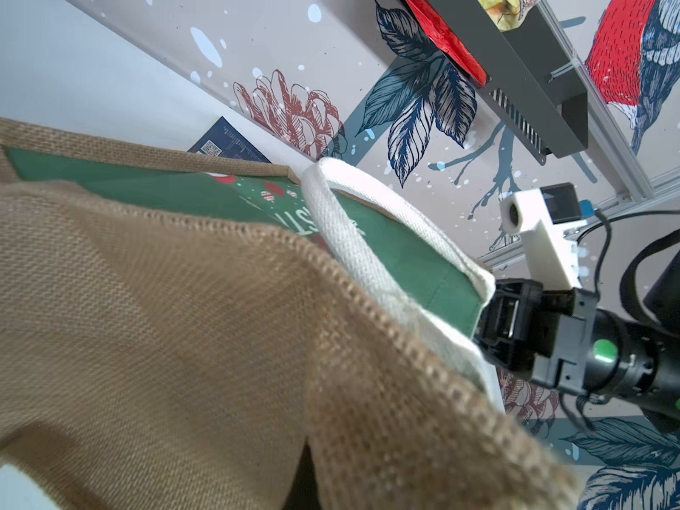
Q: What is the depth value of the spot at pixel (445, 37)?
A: Estimated at 345 millimeters.
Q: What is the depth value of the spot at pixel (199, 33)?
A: Estimated at 478 millimeters.
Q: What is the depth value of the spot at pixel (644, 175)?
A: Estimated at 648 millimeters.
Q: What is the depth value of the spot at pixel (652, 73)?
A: Estimated at 518 millimeters.
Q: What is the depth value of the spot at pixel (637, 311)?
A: Estimated at 237 millimeters.
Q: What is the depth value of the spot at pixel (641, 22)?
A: Estimated at 463 millimeters.
